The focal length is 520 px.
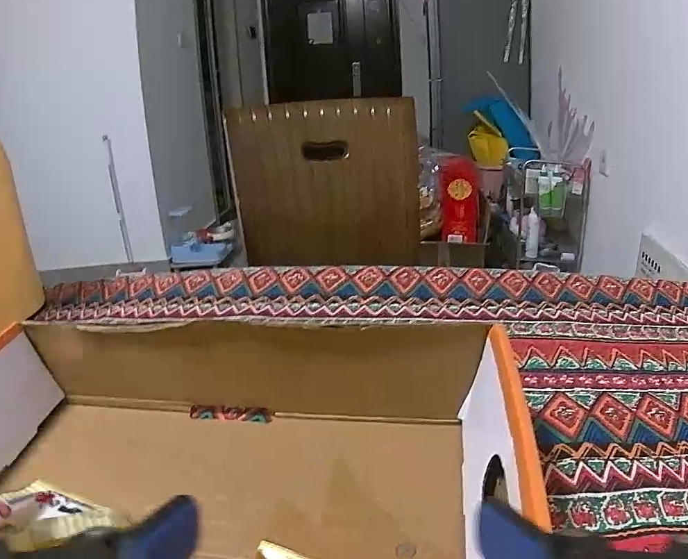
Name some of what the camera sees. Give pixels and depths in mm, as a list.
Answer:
- box [262, 369]: 311 mm

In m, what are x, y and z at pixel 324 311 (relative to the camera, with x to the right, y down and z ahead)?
(-0.018, 0.029, 0.472)

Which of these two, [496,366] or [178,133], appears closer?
[496,366]

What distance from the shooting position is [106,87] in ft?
8.06

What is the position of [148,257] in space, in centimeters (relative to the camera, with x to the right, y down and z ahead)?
(-110.7, -15.3, 282.1)

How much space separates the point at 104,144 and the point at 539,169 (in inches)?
86.06

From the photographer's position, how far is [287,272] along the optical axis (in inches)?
21.23

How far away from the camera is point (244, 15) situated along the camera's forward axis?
3.97 metres

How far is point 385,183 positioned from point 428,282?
0.60m

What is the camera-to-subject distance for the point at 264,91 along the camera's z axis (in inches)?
178.59

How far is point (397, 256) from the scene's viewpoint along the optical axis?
1123 mm

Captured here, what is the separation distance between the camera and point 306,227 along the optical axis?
1076 mm

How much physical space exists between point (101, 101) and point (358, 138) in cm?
207.6

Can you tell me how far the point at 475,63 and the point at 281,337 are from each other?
9.145ft

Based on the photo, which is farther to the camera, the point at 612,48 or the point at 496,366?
the point at 612,48

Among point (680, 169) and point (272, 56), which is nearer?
point (680, 169)

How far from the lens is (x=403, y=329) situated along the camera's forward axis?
0.940 feet

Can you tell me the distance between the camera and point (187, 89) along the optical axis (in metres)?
3.05
